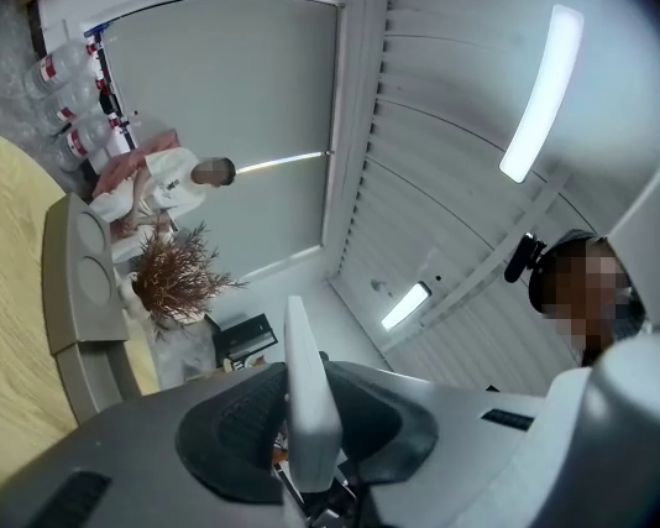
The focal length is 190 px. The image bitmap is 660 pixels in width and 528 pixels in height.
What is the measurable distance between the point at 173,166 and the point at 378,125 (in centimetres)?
214.7

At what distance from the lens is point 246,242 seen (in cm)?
255.7

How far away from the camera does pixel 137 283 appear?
24.8cm

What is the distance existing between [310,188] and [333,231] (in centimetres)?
87.1

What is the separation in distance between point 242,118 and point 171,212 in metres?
1.185

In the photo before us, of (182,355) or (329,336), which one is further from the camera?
(329,336)

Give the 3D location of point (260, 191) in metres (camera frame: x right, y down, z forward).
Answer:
(-0.848, -0.921, 2.144)

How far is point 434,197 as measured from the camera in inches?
70.41

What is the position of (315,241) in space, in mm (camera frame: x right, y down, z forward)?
(-261, -419, 3480)

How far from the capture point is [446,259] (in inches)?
75.50

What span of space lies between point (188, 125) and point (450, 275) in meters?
3.010

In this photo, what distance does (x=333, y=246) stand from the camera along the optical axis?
11.457ft

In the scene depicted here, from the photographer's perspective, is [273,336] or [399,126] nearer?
[399,126]

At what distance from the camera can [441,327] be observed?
2.234 m

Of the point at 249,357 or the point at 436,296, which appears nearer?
the point at 436,296

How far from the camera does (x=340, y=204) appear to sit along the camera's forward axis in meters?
2.813

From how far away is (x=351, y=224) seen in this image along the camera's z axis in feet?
10.614
